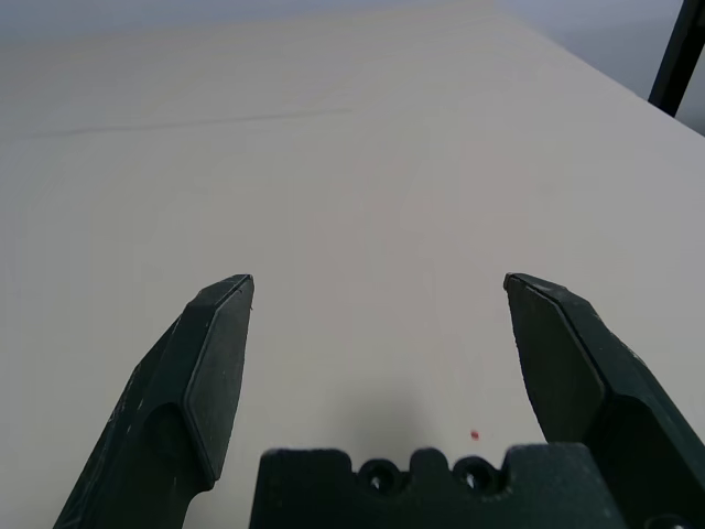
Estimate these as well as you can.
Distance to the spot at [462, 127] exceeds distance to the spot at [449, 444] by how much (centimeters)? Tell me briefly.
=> 23.4 centimetres behind.
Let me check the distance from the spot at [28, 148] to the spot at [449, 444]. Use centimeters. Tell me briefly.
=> Approximately 51.5 centimetres.
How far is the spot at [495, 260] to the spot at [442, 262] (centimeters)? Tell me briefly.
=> Straight line: 3.0 centimetres.
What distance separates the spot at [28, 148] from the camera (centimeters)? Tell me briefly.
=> 45.8 centimetres.
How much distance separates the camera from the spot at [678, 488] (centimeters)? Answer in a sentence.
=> The depth is 6.6 centimetres.
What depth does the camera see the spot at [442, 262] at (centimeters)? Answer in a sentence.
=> It's 24.7 centimetres away.
